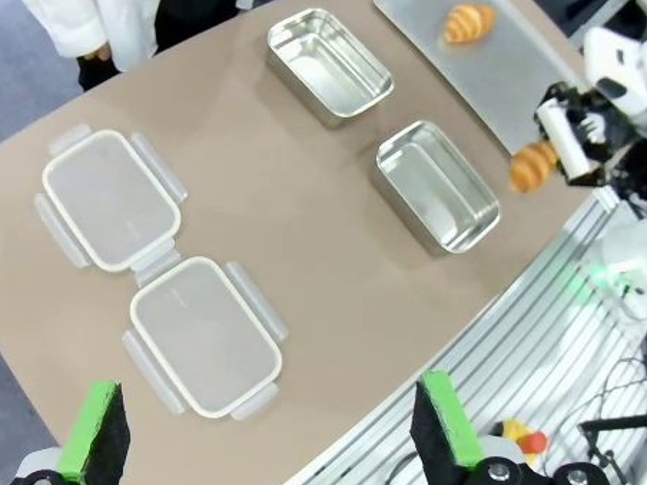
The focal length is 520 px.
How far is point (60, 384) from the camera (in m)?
0.591
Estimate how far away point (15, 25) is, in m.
1.722
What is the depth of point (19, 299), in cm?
61.1
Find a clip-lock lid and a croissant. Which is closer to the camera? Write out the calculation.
Clip-lock lid: pixel (103, 189), depth ≈ 66.8 cm
Croissant: pixel (468, 23), depth ≈ 83.1 cm
Comparison: 66.8 < 83.1
Answer: clip-lock lid
